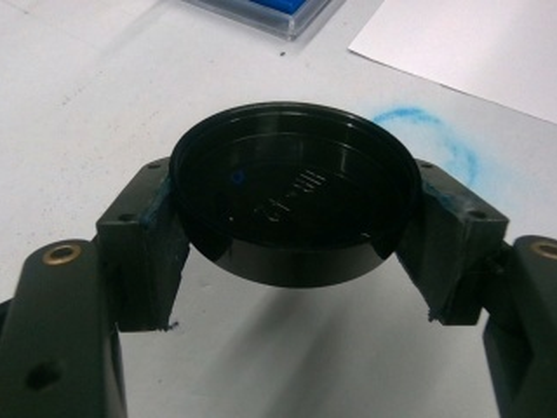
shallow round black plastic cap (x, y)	(295, 202)
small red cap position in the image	not in view
